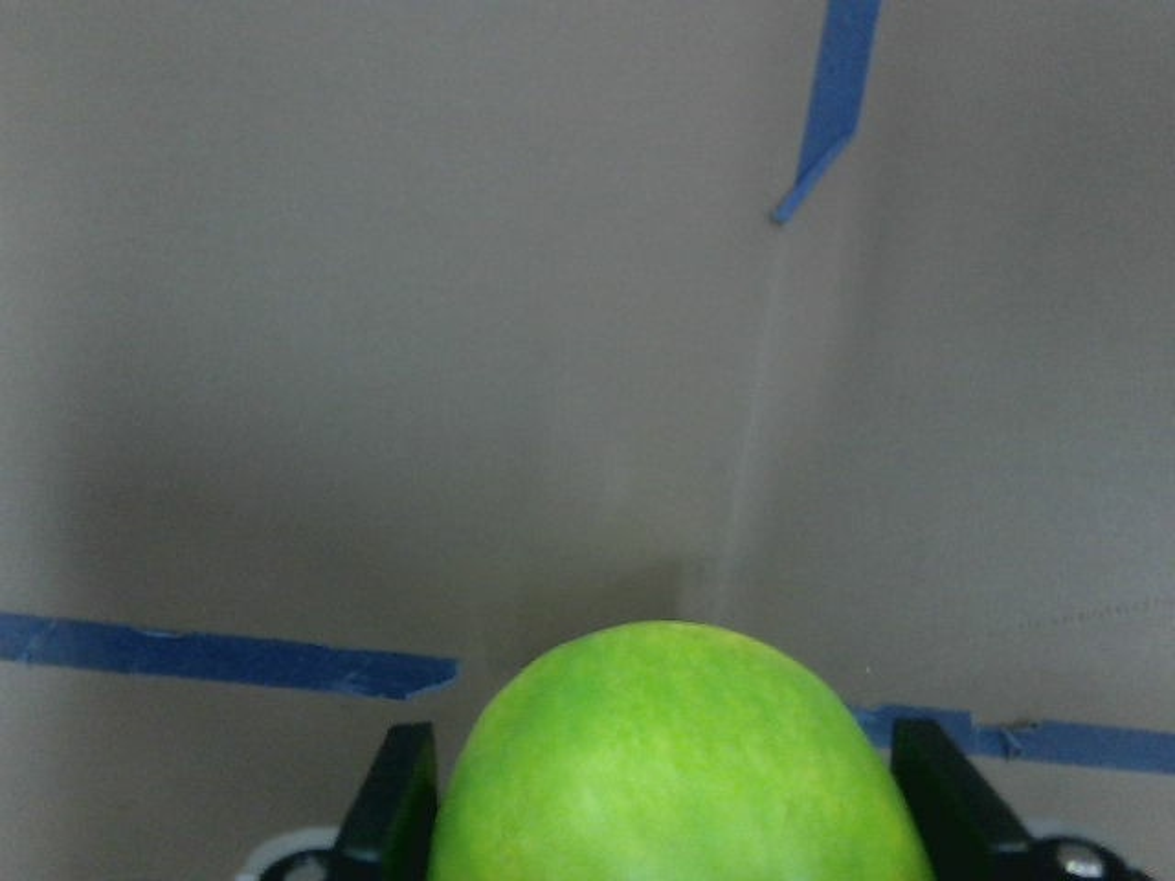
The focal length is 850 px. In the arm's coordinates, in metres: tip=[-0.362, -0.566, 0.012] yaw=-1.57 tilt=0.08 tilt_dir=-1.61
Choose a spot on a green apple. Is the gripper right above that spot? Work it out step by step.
Green apple: pixel (658, 751)
Where the gripper would land: (658, 749)
Offset right in the image ≈ -0.003 m
Offset up in the image ≈ 0.011 m
Image right, in the arm's axes = (cos(yaw), sin(yaw)) = (cos(-1.57), sin(-1.57)) = (0.001, -1.000)
Image up, in the arm's axes = (-sin(yaw), cos(yaw)) = (1.000, 0.001)
Move = offset right * image right + offset up * image up = -0.003 * (0.001, -1.000) + 0.011 * (1.000, 0.001) = (0.011, 0.003) m
New position = tip + move = (-0.362, -0.566) + (0.011, 0.003) = (-0.351, -0.563) m
Length of the move = sqrt(0.011^2 + 0.003^2) = 0.011 m
Lined up (within 0.02 m)? 0.011 < 0.02, so yes
